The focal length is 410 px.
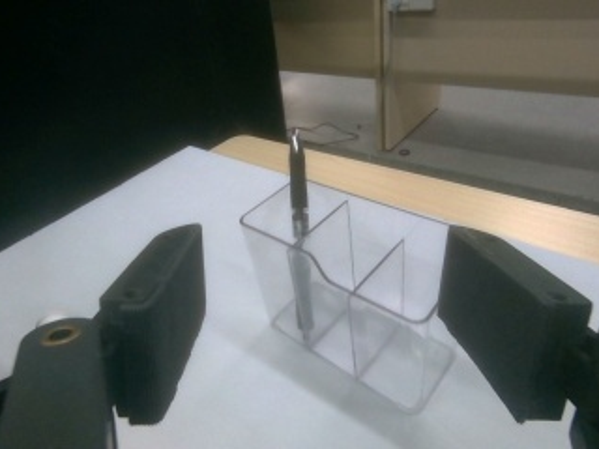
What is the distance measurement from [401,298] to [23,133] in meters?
1.058

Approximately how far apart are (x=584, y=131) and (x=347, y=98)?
48.60 inches

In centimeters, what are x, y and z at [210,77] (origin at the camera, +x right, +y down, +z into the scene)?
(-30.8, -50.9, 139.7)

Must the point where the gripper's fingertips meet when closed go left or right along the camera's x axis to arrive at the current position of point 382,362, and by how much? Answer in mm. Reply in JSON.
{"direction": "right", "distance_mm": 43}

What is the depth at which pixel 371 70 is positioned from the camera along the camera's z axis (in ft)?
5.639

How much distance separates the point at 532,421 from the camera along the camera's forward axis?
0.773ft

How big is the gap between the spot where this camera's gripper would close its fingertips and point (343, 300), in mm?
122

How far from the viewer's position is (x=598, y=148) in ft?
5.618

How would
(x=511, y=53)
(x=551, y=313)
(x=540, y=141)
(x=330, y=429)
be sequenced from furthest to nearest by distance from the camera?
1. (x=540, y=141)
2. (x=511, y=53)
3. (x=330, y=429)
4. (x=551, y=313)

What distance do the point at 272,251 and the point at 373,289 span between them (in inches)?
2.59

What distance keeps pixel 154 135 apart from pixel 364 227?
1.158m

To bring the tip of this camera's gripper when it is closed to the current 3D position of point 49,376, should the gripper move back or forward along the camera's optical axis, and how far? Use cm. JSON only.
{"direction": "back", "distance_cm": 5.9}

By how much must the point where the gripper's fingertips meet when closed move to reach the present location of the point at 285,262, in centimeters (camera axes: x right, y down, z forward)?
(-1.4, 1.7, 13.5)

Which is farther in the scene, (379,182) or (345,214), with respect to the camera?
(379,182)

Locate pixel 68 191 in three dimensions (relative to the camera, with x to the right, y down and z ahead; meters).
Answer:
(-0.629, -0.089, 1.082)

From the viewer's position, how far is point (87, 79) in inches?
41.81

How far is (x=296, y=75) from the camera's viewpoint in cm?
300.4

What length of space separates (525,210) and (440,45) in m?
1.305

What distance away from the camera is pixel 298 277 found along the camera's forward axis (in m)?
0.246

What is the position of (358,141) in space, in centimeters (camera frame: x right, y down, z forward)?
(29.1, -41.4, 203.0)

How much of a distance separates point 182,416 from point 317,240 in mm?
146

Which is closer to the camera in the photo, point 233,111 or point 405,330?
point 405,330

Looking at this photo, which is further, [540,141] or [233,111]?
[540,141]

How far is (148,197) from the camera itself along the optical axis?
0.502 m

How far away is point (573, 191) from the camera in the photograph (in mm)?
1511

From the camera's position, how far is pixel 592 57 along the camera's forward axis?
1.288 metres

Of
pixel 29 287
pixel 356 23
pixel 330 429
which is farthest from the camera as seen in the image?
pixel 356 23
